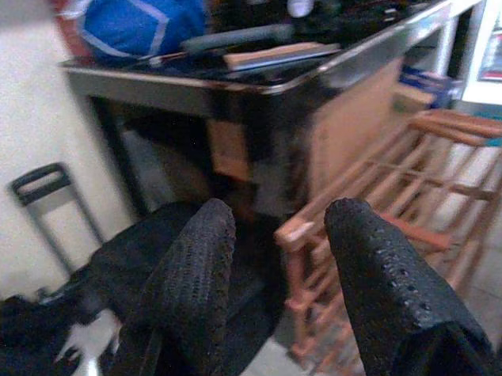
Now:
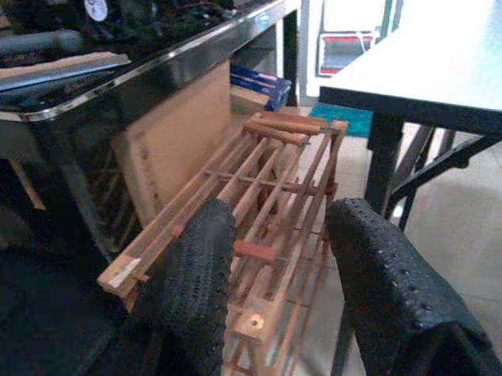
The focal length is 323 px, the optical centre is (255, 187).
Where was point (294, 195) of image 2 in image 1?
[461, 196]
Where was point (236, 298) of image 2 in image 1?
hidden
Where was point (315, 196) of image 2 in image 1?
[491, 201]
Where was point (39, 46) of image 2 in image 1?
[261, 36]
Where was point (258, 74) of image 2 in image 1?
[423, 73]
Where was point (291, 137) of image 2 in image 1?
[465, 137]
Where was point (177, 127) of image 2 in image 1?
[350, 115]
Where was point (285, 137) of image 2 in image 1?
[458, 136]
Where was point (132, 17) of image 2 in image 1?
[328, 12]
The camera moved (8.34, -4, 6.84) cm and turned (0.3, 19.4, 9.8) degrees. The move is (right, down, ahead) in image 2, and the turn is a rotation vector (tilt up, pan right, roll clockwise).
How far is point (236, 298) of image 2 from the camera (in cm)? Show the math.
In image 1: hidden, so can't triangulate
Depth ≈ 42.1 cm
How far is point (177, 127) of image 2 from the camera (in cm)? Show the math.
In image 1: (350, 115)
Lens distortion: small
Without the rotation = (350, 115) rotated by (-0.3, -19.4, -9.8) degrees = (226, 114)
Disparity in x = 226 − 177 = 49 px
Pixels from centre = 226 − 255 = -29 px
Depth = (focal length × move right − pixels from centre × move ahead) / disparity = (323 × 8.34 − (-29) × 6.84) / 49 = (2693.82 − (-198.36)) / 49 = 2892.18 / 49 = 59.0 cm
